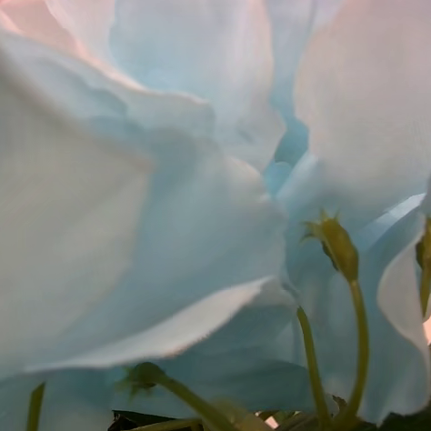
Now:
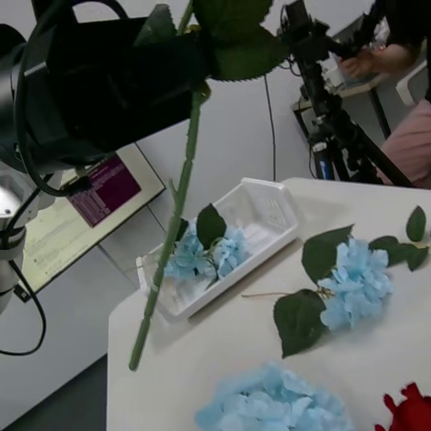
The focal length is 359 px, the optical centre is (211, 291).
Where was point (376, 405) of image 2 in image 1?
out of view
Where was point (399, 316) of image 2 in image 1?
out of view
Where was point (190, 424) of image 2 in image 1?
out of view
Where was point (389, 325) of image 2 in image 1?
out of view
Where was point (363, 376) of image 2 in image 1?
out of view
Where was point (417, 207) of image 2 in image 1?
out of view
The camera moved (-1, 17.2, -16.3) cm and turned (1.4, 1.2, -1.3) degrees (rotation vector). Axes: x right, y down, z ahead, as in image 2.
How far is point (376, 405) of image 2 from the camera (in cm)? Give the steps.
In image 1: out of view, so can't triangulate
Depth: about 38.0 cm
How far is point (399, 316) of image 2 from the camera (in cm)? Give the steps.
In image 1: out of view, so can't triangulate
Depth: about 45.2 cm
